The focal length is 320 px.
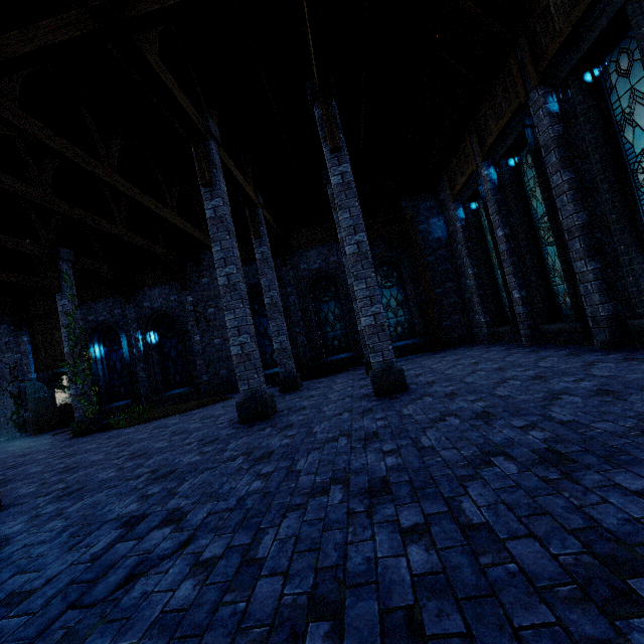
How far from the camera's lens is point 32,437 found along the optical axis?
1514 centimetres

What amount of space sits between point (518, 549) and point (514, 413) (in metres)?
2.60

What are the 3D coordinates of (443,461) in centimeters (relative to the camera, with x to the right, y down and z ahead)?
(117, 135, 312)

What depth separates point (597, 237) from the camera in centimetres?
657

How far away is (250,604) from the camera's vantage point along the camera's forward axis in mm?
1832

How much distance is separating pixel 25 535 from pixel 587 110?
35.3ft

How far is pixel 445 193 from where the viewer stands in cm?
1370

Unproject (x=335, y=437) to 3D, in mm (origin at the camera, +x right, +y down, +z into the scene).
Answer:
(197, 1672, 4672)

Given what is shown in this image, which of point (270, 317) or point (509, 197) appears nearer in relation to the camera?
point (509, 197)

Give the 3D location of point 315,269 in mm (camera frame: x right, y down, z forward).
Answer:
(-306, -2469, 15047)

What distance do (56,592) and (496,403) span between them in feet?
16.6

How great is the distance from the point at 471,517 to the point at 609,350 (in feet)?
21.3

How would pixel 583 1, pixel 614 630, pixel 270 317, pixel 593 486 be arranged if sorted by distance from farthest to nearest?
1. pixel 270 317
2. pixel 583 1
3. pixel 593 486
4. pixel 614 630

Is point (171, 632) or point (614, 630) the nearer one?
point (614, 630)

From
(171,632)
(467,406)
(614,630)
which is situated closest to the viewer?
(614,630)

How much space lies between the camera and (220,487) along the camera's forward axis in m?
3.70

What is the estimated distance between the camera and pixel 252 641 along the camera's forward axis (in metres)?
1.59

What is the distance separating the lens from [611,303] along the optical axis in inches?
257

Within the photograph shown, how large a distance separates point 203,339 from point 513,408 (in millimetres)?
13902

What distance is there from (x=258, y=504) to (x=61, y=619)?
146 cm

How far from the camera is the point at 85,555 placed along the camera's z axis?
9.35 ft

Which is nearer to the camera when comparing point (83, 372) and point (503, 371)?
point (503, 371)

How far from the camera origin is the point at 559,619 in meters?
1.37
